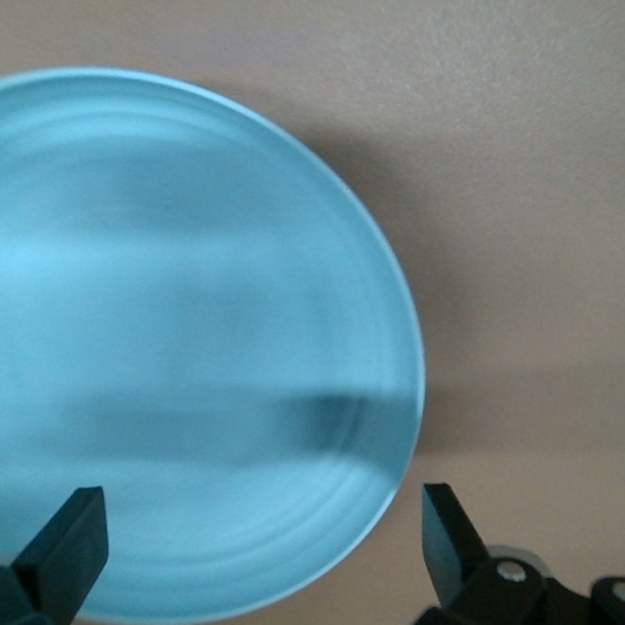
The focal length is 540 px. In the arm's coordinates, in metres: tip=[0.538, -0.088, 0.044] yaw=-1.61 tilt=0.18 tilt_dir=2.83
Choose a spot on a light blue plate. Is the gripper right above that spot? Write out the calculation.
Light blue plate: pixel (124, 291)
Spot straight below the gripper: (277, 421)
Offset right in the picture ≈ -0.054 m
Offset up in the picture ≈ 0.051 m
Picture right, in the arm's axes = (cos(yaw), sin(yaw)) = (cos(-1.61), sin(-1.61)) = (-0.039, -0.999)
Picture up, in the arm's axes = (-sin(yaw), cos(yaw)) = (0.999, -0.039)
Move = offset right * picture right + offset up * picture up = -0.054 * (-0.039, -0.999) + 0.051 * (0.999, -0.039) = (0.053, 0.052) m
Target = tip + move = (0.538, -0.088) + (0.053, 0.052) = (0.591, -0.036) m
Length of the move = sqrt(0.053^2 + 0.052^2) = 0.074 m
Lined up (within 0.02 m)? 0.074 >= 0.02, so no
